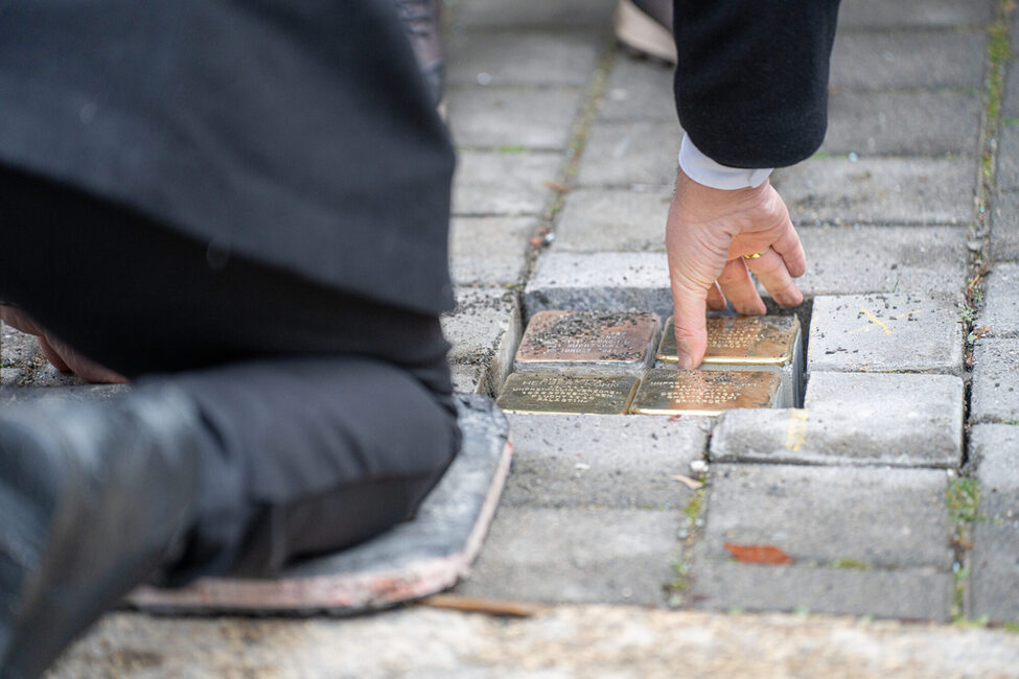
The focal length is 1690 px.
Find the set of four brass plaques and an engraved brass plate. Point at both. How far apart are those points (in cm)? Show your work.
Set of four brass plaques: pixel (644, 372), depth: about 123.0 cm
Engraved brass plate: pixel (703, 391), depth: about 118.1 cm
Difference across the image: about 4.0 cm
Depth difference = 123.0 - 118.1 = 4.9 cm
Distance = sqrt(difference across the image^2 + depth difference^2) = sqrt(4.0^2 + 4.9^2) = 6.3 cm
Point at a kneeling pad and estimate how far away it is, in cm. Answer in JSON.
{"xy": [386, 554], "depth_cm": 94.9}
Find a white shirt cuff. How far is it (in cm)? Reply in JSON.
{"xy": [717, 170], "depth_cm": 111.1}
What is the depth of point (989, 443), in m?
1.06
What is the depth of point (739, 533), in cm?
99.3
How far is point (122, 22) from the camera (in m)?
0.87
